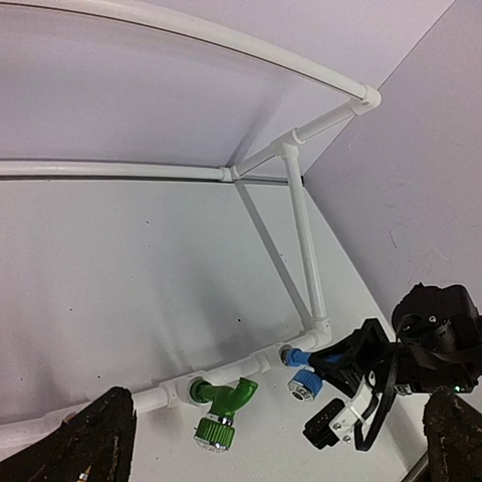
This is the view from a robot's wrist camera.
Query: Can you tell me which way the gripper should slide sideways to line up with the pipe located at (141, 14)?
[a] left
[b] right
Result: [a]
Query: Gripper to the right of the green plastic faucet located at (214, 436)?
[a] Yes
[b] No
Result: [a]
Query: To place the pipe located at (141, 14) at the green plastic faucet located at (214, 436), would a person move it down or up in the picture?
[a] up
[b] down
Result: [b]
